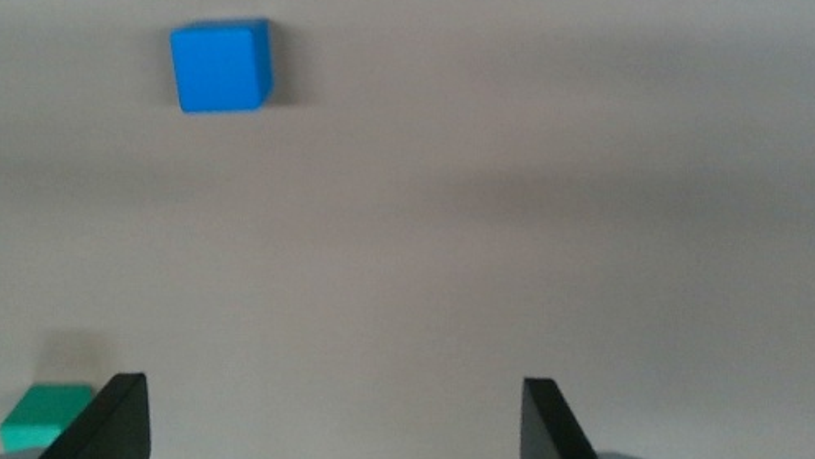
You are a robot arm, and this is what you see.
The vertical component of the green cube seen at x=50, y=418's offset from the gripper axis, in the wrist image, is 6.9 inches down.
The lateral offset of the green cube seen at x=50, y=418 from the gripper fingertips is 9.6 inches left.
The along-axis distance from the fingertips to the blue block seen at x=221, y=66 works out to 8.7 inches.
For the fingertips to be even with the green cube seen at x=50, y=418, the arm must advance 12.1 inches.
With respect to the gripper tips, the lateral displacement of the blue block seen at x=221, y=66 is 3.2 inches left.
In end-effector coordinates, the vertical delta from the gripper's pointing axis to the blue block seen at x=221, y=66 is 3.6 inches up.
